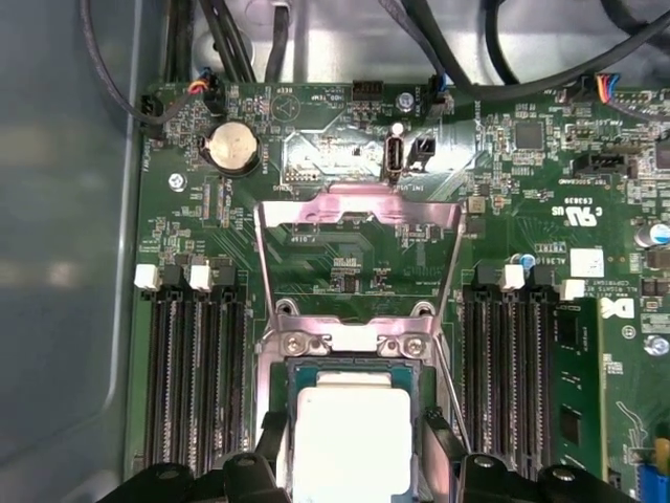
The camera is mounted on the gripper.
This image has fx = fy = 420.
1. what is distance of pixel 211,202 to the camera
[mm] No need to be exact. Use a full sentence.
The distance from the camera to pixel 211,202 is 172 mm.
2. what is distance of the cpu cover near 355,204 to the camera
[mm] No need to be exact. Use a full sentence.
The distance from the camera to the cpu cover near 355,204 is 170 mm.
3. what is distance of pixel 571,154 to the camera
[mm] No need to be exact. Use a full sentence.
The distance from the camera to pixel 571,154 is 171 mm.
4. what is distance of pixel 226,266 to the camera
[mm] No need to be exact. Use a full sentence.
The distance from the camera to pixel 226,266 is 154 mm.
